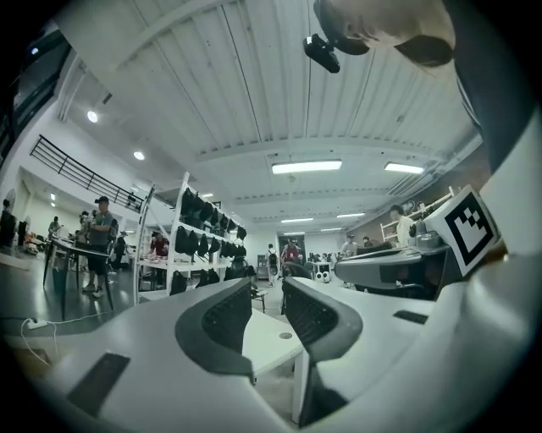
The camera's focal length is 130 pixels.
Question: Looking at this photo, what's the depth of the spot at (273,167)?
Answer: 2.08 metres.

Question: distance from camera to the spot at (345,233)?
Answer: 5.32 metres.

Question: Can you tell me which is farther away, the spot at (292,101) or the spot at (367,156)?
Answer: The spot at (367,156).

